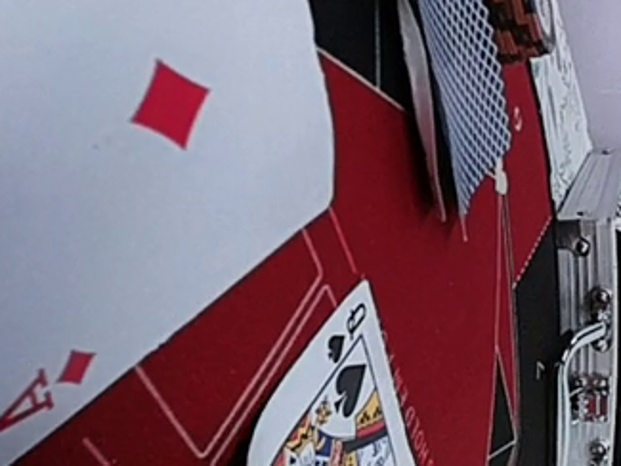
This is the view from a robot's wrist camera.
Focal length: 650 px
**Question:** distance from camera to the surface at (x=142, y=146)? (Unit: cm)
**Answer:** Roughly 8.3 centimetres.

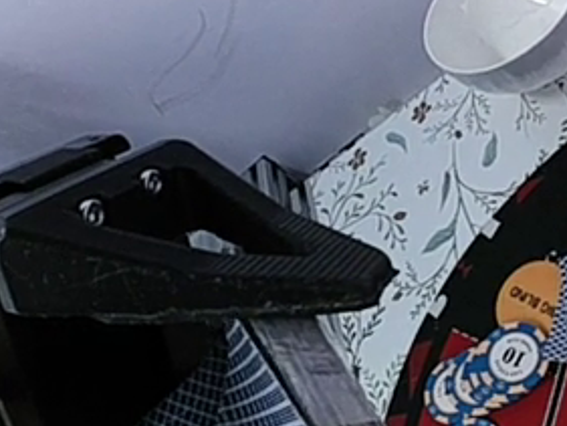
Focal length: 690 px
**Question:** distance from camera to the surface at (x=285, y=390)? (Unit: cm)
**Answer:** Roughly 10.9 centimetres.

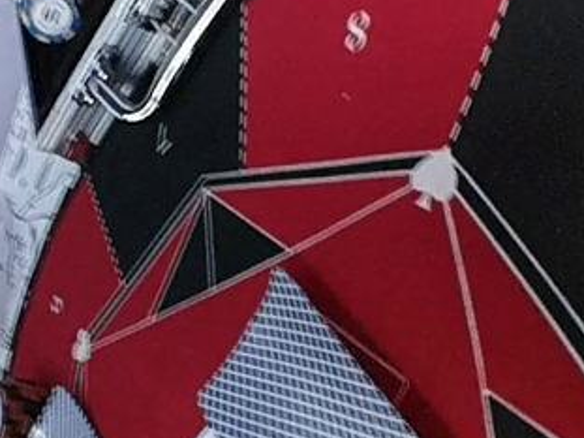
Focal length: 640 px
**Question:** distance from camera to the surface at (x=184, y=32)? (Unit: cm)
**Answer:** Roughly 27.4 centimetres.

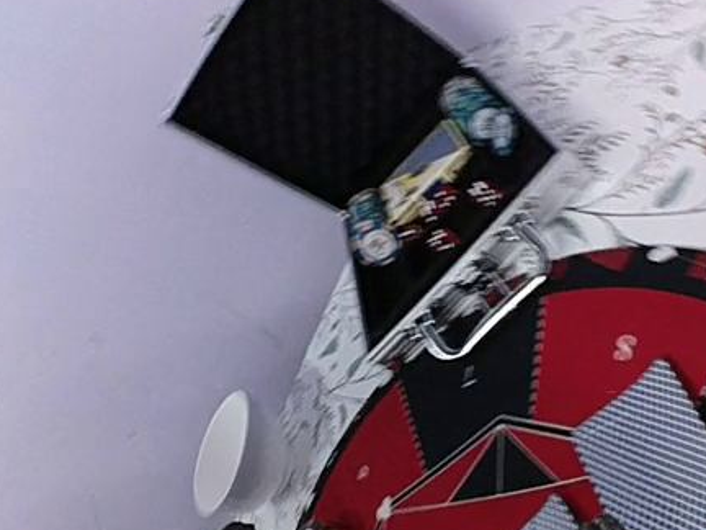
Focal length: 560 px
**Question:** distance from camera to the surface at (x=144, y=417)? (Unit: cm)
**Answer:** Roughly 57.0 centimetres.

